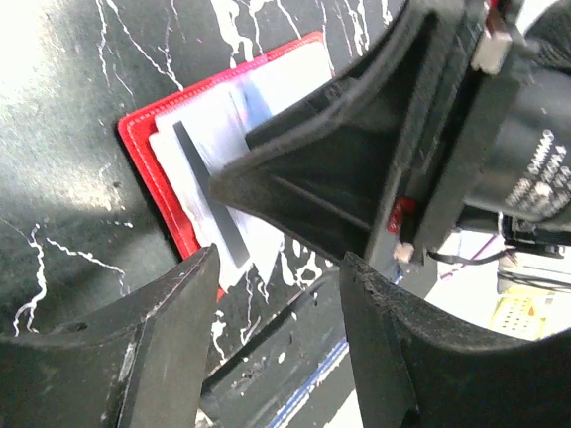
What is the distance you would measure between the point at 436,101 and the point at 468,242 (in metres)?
0.491

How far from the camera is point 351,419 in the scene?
1.152 feet

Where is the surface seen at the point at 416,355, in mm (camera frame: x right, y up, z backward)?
(22, -23, -64)

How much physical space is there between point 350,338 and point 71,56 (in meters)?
0.147

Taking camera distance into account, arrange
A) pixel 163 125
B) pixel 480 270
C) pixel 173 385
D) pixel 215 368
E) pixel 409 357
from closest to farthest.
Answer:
pixel 409 357, pixel 173 385, pixel 163 125, pixel 215 368, pixel 480 270

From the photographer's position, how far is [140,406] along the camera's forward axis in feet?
0.233

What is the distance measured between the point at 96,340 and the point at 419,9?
0.103 m

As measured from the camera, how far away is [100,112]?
0.523 ft

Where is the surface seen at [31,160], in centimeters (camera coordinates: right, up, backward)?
(-9.5, 2.0, -14.3)

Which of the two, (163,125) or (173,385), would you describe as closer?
(173,385)

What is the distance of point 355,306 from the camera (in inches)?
4.59

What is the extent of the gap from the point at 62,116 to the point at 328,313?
0.764 ft

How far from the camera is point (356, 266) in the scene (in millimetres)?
124

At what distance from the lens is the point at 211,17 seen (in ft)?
0.643

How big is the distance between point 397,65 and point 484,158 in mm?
40

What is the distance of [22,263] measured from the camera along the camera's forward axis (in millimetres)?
144

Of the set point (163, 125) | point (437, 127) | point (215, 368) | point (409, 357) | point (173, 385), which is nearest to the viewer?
point (409, 357)

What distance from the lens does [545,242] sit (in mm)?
388

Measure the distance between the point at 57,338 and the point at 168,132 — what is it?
13.0 centimetres

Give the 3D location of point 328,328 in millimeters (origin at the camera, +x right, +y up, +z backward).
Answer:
(35, -92, -312)

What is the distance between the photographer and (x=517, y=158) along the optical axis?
127 mm

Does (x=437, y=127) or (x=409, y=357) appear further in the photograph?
(x=437, y=127)
